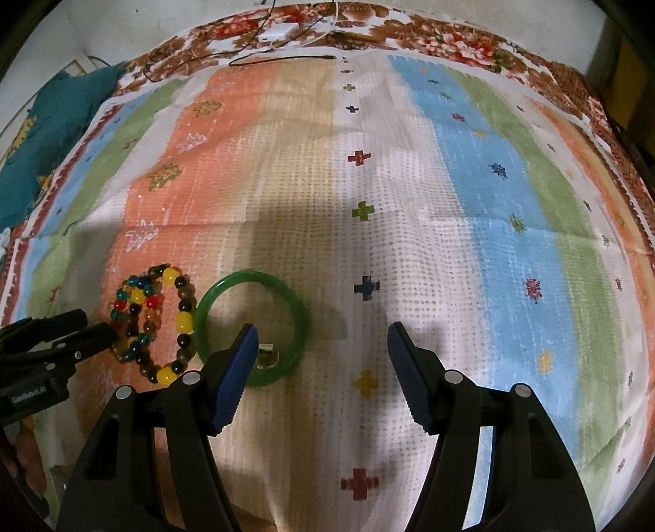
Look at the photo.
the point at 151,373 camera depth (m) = 0.130
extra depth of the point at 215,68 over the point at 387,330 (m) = 0.208
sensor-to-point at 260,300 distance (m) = 0.155
